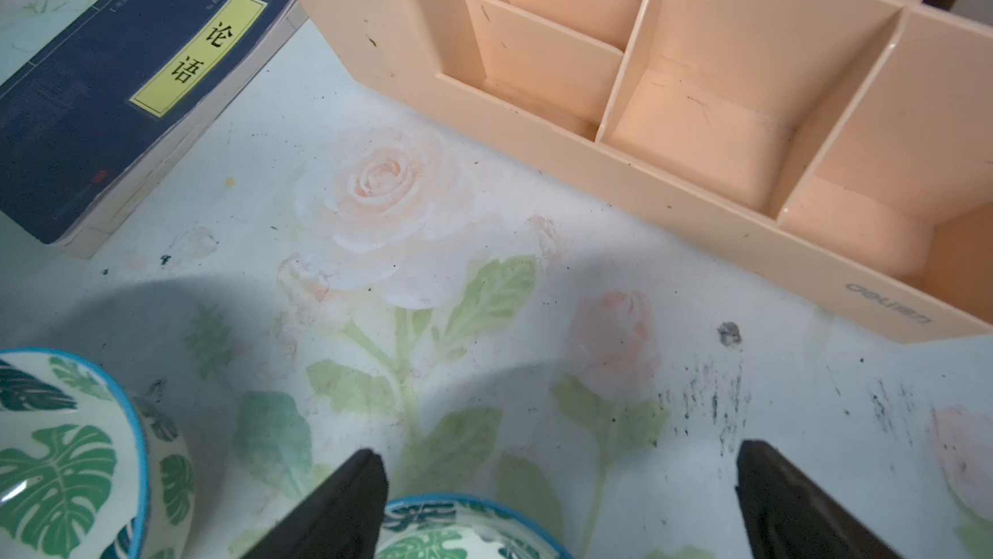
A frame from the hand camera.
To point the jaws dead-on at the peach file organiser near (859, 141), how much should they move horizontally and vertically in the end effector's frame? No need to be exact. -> right 14 cm and up 5 cm
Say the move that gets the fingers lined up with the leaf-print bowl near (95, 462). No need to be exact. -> left 19 cm and down 6 cm
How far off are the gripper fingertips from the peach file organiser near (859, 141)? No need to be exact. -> 18 cm
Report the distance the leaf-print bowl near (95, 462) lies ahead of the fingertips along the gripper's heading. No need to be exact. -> 4 cm
